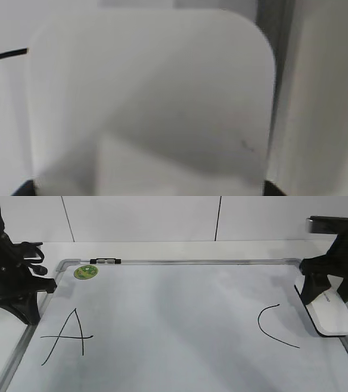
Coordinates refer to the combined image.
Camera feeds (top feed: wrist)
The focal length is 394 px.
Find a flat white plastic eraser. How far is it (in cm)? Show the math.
Position in the image: (149, 145)
Edges: (36, 169), (265, 169)
Apparent span = 265 - 36 = 229 px
Actual span ≈ 5.9 cm
Distance from the camera = focal length * actual span / apparent span = 394 * 5.9 / 229 = 10.2 cm
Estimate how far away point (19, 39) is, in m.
0.165
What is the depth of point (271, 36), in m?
0.159
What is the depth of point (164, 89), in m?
0.096
